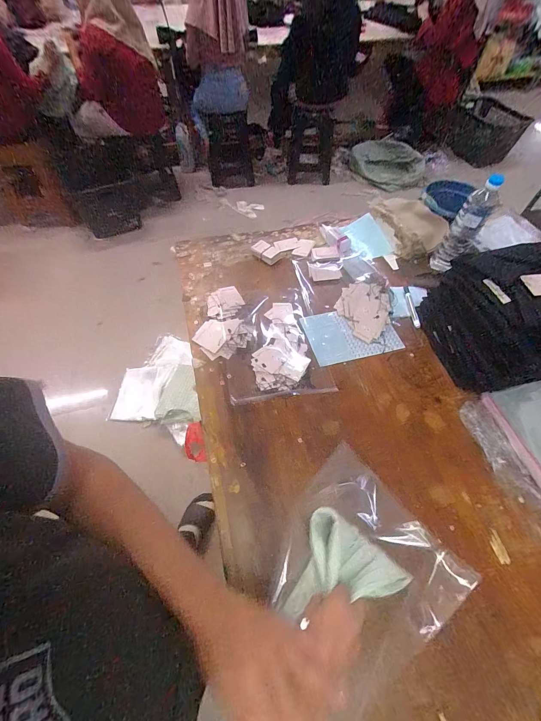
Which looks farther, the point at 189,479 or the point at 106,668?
the point at 189,479

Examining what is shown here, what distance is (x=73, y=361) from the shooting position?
2212mm

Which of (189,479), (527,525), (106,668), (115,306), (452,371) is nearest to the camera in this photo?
(106,668)

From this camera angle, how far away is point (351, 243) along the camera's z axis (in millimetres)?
930

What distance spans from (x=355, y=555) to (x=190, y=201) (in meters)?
2.56

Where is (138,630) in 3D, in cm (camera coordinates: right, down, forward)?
(-13.4, 27.4, 31.0)

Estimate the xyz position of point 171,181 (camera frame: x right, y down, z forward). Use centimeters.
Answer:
(-75.3, -136.7, 233.2)

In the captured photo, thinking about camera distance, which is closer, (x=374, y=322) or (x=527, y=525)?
(x=527, y=525)

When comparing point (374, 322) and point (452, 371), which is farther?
point (374, 322)

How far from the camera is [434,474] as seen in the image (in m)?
0.62

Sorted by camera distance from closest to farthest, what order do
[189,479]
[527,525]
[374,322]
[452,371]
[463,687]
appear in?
[463,687] → [527,525] → [452,371] → [374,322] → [189,479]

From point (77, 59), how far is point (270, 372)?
2.04 m

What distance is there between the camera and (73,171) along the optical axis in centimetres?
205.5

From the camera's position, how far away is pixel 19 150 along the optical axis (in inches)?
75.10

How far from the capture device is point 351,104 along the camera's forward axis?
2230 millimetres

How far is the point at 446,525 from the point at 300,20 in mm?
2578

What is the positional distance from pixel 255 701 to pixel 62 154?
2.62 meters

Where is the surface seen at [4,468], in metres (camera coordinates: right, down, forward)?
(-0.266, 0.108, 0.305)

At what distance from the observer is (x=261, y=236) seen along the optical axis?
1000 millimetres

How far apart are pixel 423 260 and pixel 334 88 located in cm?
192.6

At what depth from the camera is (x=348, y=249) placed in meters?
0.93

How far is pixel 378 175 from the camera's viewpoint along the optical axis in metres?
2.28

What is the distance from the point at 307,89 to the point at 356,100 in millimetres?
407
